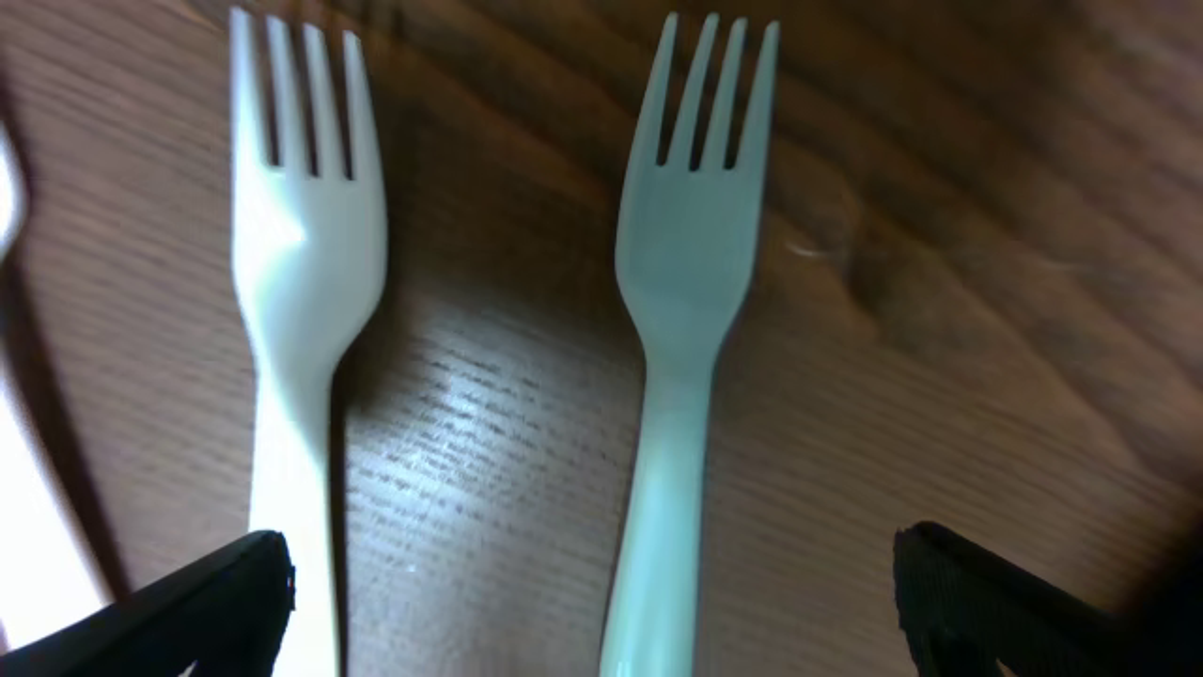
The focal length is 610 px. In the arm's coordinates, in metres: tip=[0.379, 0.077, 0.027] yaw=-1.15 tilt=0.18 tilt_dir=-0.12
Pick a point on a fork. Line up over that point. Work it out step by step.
Fork: pixel (690, 207)
Spot straight below the gripper: (585, 445)
Offset right in the image ≈ 0.019 m
Offset up in the image ≈ 0.051 m
Image right, in the arm's axes = (cos(yaw), sin(yaw)) = (cos(-1.15), sin(-1.15)) = (0.408, -0.913)
Image up, in the arm's axes = (-sin(yaw), cos(yaw)) = (0.913, 0.408)
Move = offset right * image right + offset up * image up = 0.019 * (0.408, -0.913) + 0.051 * (0.913, 0.408) = (0.054, 0.003) m
New position = tip + move = (0.379, 0.077) + (0.054, 0.003) = (0.433, 0.080) m
Length of the move = sqrt(0.054^2 + 0.003^2) = 0.054 m
Lined up to begin with (within 0.02 m)? 0.054 >= 0.02, so no
